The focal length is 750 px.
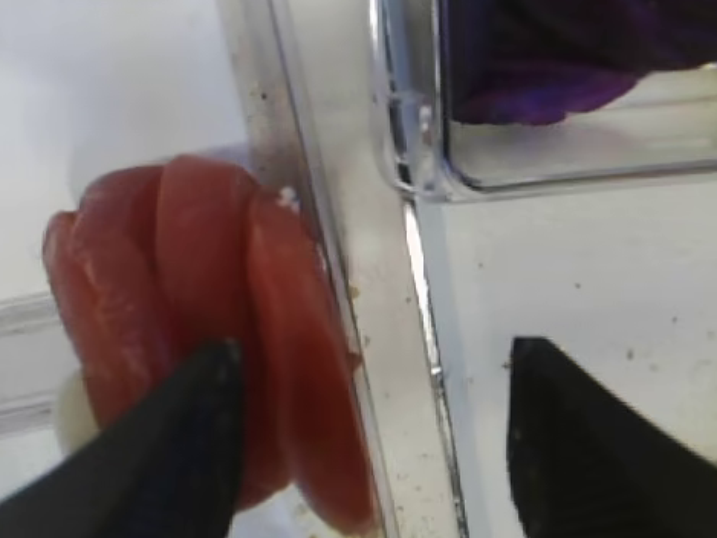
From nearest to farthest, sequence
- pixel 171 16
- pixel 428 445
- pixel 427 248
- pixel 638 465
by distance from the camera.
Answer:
pixel 638 465, pixel 171 16, pixel 427 248, pixel 428 445

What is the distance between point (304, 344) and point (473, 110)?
7.5cm

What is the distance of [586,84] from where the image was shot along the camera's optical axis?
17.6 cm

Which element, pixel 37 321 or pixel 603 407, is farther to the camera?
pixel 37 321

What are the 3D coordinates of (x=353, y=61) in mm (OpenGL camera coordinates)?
(-1, 51, -182)

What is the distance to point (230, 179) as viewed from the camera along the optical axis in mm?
153

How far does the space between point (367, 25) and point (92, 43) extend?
2.61 inches

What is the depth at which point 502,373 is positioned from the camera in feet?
0.692

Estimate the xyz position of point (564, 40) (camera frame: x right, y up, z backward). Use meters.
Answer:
(0.047, 0.053, -0.169)

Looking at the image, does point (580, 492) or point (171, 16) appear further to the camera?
point (171, 16)

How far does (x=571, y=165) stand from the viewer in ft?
0.627

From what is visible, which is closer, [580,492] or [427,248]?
[580,492]

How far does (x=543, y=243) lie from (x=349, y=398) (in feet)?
0.293

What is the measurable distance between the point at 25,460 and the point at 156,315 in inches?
3.99

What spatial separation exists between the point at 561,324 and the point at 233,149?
10.1 centimetres

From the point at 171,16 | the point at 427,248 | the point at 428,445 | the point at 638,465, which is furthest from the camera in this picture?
the point at 428,445

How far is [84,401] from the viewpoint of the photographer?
0.152 metres

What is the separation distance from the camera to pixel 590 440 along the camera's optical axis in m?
0.086

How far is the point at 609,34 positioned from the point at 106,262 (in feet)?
0.381

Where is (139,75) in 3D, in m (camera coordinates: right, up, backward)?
(-0.053, 0.047, -0.182)

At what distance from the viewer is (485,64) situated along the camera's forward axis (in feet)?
0.554

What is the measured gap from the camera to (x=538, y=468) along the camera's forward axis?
0.105m

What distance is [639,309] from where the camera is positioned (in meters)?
0.206
